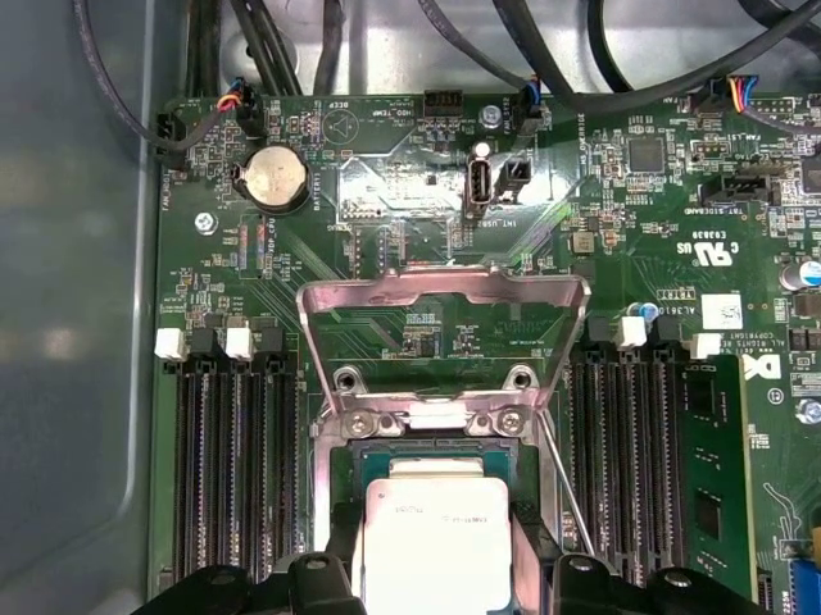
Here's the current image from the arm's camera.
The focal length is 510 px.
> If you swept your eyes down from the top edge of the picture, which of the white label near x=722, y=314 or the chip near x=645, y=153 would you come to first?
the chip
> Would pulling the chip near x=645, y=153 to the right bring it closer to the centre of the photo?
no
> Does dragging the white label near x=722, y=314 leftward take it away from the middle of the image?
no
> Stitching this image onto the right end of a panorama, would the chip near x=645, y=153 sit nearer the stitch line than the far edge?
no
